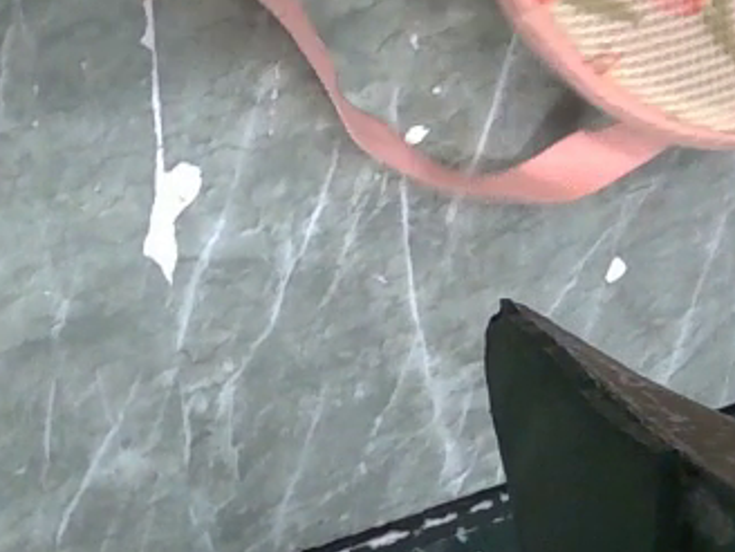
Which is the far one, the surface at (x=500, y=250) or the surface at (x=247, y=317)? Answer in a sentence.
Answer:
The surface at (x=500, y=250) sits farther back.
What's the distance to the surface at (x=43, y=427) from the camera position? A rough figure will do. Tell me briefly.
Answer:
Close to 264 millimetres.
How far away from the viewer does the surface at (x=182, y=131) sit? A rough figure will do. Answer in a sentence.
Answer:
It's roughly 261 millimetres from the lens.
